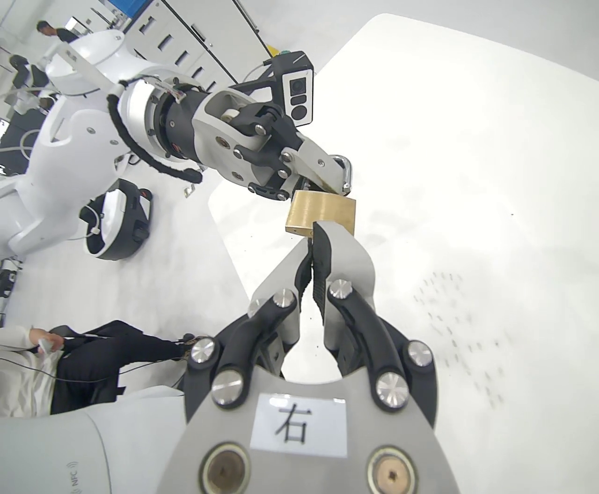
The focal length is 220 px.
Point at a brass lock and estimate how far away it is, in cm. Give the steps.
Pixel: (310, 206)
Edge pixels: (289, 211), (355, 218)
Apparent size = √((355 - 289)² + (218 - 211)²) = 66 px
Real size ≈ 4.6 cm
Distance from the camera = focal length · real size / apparent size = 220 · 4.6 / 66 = 15.3 cm
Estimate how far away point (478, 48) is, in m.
0.328
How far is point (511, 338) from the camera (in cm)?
22.4
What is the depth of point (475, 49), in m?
0.330
